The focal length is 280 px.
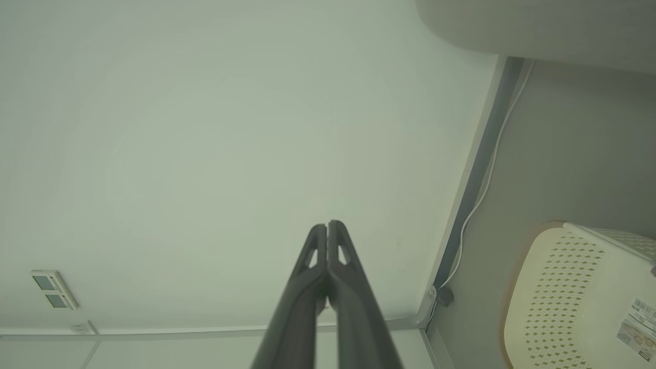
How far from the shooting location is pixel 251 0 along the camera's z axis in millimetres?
566

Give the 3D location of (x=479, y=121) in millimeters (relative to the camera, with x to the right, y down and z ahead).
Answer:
(393, -165, 731)

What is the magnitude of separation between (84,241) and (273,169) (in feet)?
1.987

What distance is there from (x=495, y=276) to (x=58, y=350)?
1.484 m

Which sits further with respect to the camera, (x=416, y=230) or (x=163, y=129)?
(x=416, y=230)

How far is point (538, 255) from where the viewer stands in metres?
0.451

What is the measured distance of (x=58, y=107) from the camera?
608 millimetres

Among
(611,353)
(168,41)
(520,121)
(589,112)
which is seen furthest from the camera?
(520,121)

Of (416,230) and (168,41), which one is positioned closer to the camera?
(168,41)

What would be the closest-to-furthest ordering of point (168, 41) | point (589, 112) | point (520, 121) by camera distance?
point (589, 112) → point (168, 41) → point (520, 121)

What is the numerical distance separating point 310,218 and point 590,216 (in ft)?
2.046

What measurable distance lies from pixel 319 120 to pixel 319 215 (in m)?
0.277

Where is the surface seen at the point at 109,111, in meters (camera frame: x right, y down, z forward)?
(-0.504, -0.168, 0.627)

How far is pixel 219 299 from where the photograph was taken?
3.019ft

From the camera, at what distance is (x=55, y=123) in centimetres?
62.3

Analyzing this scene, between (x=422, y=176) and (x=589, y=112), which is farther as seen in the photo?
(x=422, y=176)

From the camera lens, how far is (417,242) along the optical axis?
2.953 feet

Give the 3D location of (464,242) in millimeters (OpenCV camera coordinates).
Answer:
(438, 188, 886)

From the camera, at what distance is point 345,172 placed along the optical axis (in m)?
0.758

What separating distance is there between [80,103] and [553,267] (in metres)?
1.015

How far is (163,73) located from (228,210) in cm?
36.4

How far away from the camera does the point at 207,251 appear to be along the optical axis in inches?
32.50

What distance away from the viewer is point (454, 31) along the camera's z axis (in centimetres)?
37.2
